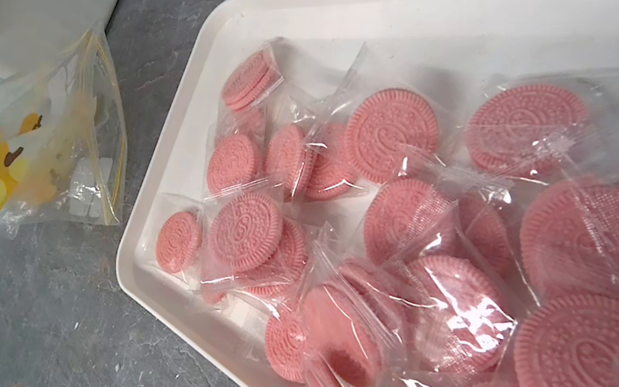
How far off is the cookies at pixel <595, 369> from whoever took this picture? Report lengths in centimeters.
~15.6 centimeters
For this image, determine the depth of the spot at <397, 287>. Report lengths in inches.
~7.5 inches
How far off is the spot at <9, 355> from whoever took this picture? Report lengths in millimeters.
~436 millimeters
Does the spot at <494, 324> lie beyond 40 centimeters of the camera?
No
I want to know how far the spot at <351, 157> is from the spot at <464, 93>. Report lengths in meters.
~0.061 meters
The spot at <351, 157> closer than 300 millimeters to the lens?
Yes
